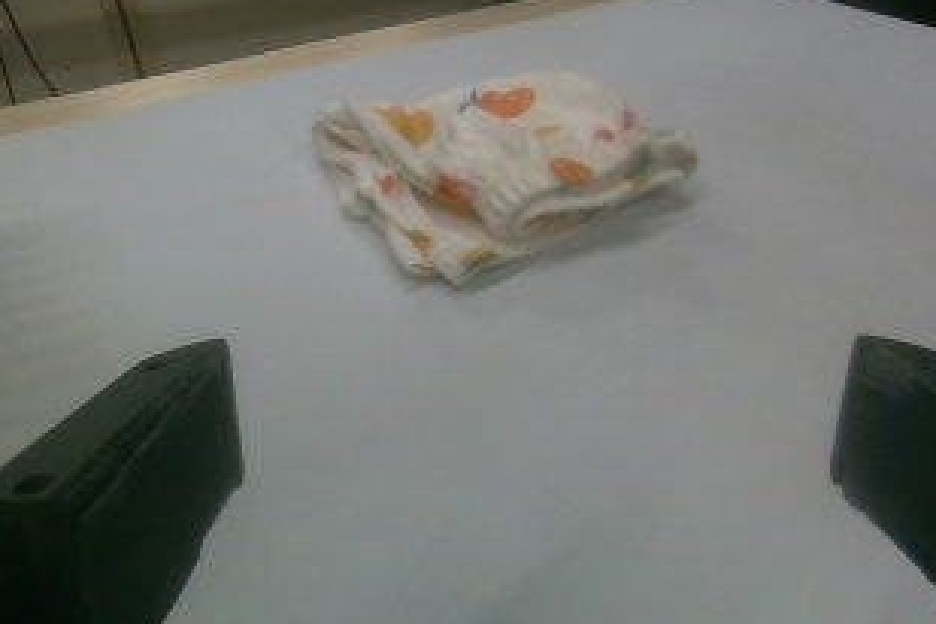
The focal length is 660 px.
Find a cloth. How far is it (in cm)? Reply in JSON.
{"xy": [486, 168], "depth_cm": 25.5}
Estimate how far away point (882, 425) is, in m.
0.083
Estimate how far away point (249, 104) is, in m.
0.367
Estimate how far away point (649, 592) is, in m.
0.158
